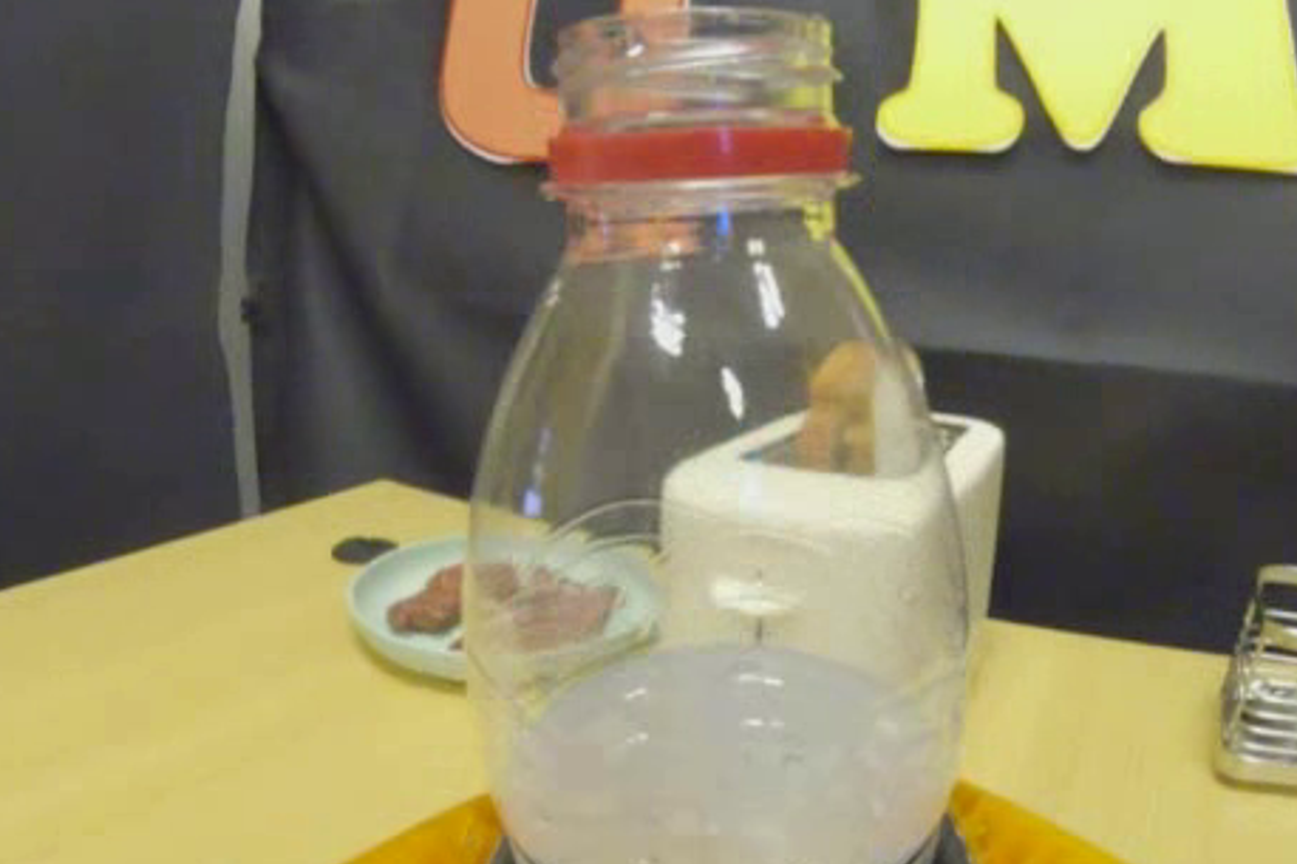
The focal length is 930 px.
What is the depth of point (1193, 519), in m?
0.566
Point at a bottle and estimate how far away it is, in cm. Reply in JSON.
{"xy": [712, 514], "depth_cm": 8.9}
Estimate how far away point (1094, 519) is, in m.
0.601
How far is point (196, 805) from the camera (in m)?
0.335
